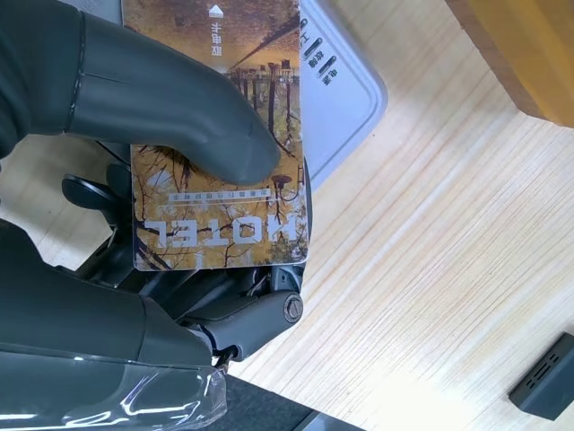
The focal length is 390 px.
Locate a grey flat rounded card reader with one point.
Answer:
(340,99)

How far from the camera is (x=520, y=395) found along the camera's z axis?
29.9 centimetres

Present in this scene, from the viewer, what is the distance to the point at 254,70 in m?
0.126

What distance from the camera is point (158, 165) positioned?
12.2 cm

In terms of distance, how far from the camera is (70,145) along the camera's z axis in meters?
0.170

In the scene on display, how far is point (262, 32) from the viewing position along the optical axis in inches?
4.92

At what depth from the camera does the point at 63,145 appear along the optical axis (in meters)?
0.169

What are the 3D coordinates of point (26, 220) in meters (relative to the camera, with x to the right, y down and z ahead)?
(-0.123, 0.002, 0.175)

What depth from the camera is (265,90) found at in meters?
0.127

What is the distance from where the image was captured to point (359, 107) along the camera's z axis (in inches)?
7.37
